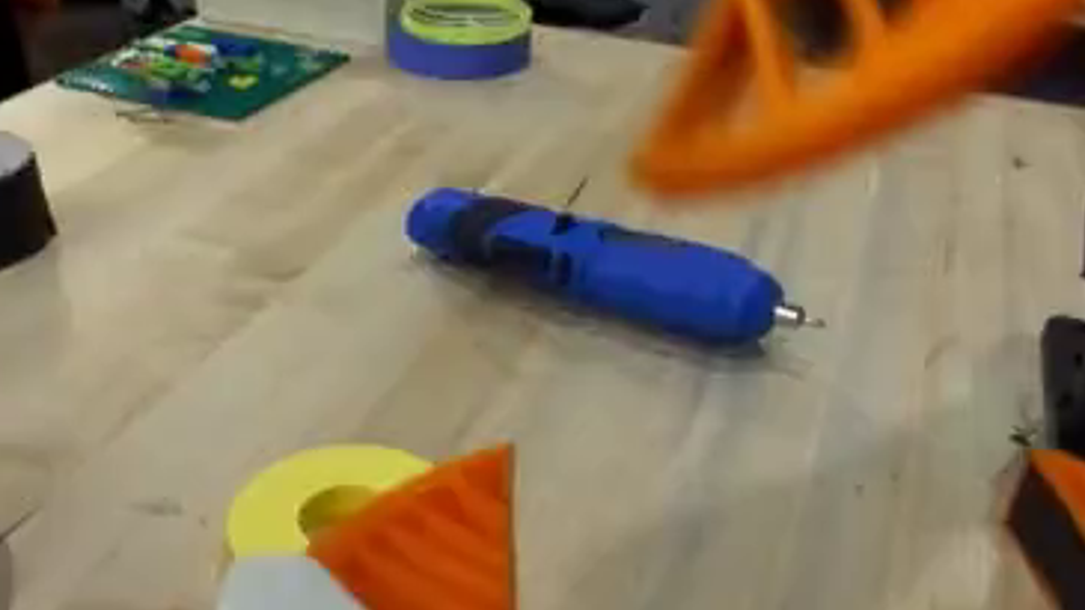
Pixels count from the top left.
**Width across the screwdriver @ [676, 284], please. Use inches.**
Around 1.6 inches, I'd say.

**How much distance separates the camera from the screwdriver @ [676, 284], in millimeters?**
Its depth is about 526 millimeters.

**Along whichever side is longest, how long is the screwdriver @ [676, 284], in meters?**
Estimated 0.227 meters.

